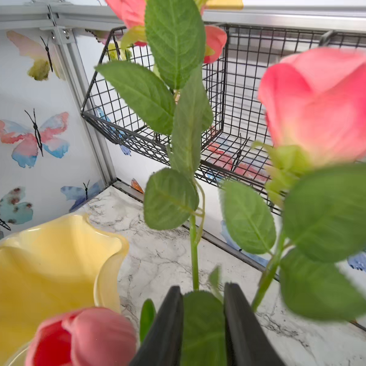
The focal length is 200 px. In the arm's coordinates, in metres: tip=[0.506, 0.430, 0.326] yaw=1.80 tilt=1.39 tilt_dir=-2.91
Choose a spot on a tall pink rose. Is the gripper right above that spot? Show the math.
Tall pink rose: at (192, 133)
Spot straight below the gripper: (200, 299)
Offset right in the picture ≈ -0.006 m
Offset up in the picture ≈ 0.068 m
Picture right, in the arm's axes = (cos(yaw), sin(yaw)) = (cos(1.80), sin(1.80)) = (-0.227, 0.974)
Picture up, in the arm's axes = (-sin(yaw), cos(yaw)) = (-0.974, -0.227)
Move = offset right · picture right + offset up · picture up = -0.006 · (-0.227, 0.974) + 0.068 · (-0.974, -0.227) = (-0.065, -0.021) m
Goal = tip + move = (0.506, 0.430) + (-0.065, -0.021) = (0.441, 0.409) m
Length of the move = √((-0.065)² + (-0.021)²) = 0.068 m
Lined up (within 0.02 m)? 0.068 ≥ 0.02, so no
